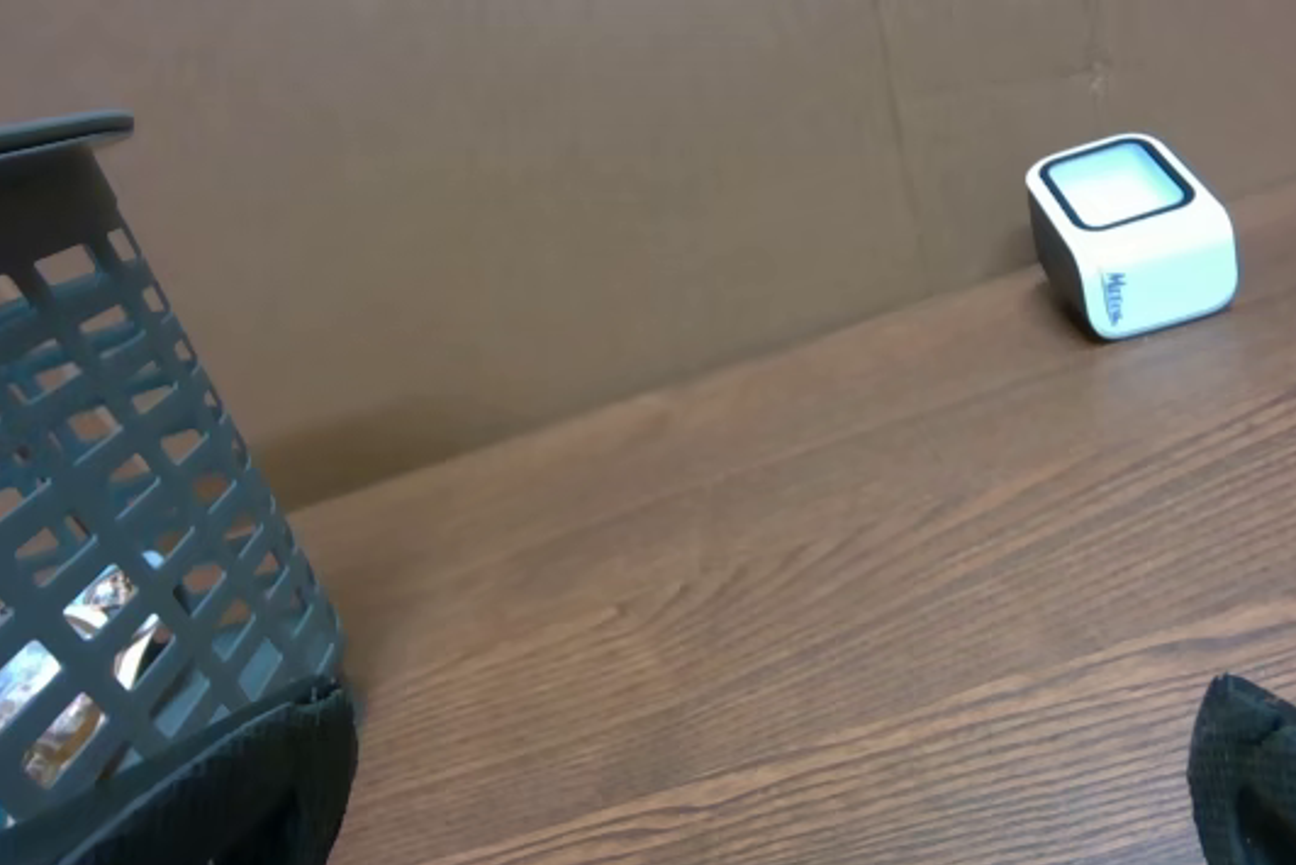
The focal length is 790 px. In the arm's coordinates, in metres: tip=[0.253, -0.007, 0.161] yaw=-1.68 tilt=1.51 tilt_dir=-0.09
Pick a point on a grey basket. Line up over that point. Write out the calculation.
Grey basket: pixel (120, 486)
Spot straight below the gripper: below the image
Error right in the image ~ -0.243 m
Error up in the image ~ 0.169 m
Image right, in the arm's axes = (cos(yaw), sin(yaw)) = (cos(-1.68), sin(-1.68)) = (-0.109, -0.994)
Image up, in the arm's axes = (-sin(yaw), cos(yaw)) = (0.994, -0.109)
Move = error right * image right + error up * image up = -0.243 * (-0.109, -0.994) + 0.169 * (0.994, -0.109) = (0.194, 0.223) m
Goal = tip + move = (0.253, -0.007) + (0.194, 0.223) = (0.447, 0.216) m
Length of the move = sqrt(0.194**2 + 0.223**2) = 0.296 m
Lined up already (within 0.02 m)? 0.296 >= 0.02, so no
